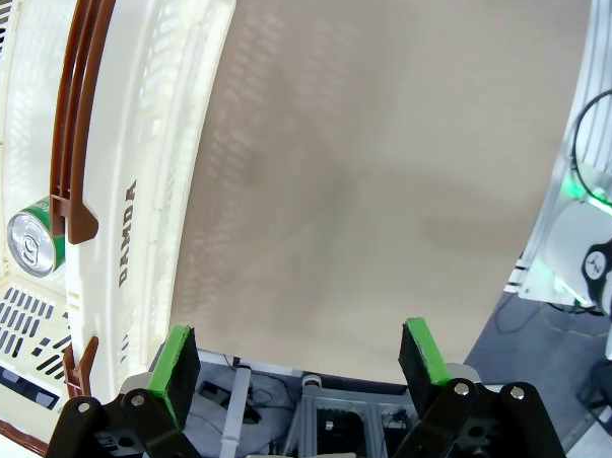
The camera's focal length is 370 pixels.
From the camera, the point at (324, 166) is more distant than the cream Shopping basket near (139, 183) by twelve centimetres.
Looking through the camera, the point at (80, 264) is about fifteen centimetres away.
Between the point at (44, 372) and the point at (222, 365), the object deeper in the scene is the point at (222, 365).
Between the point at (39, 136) and the point at (138, 135), the one that lies farther from the camera is the point at (39, 136).
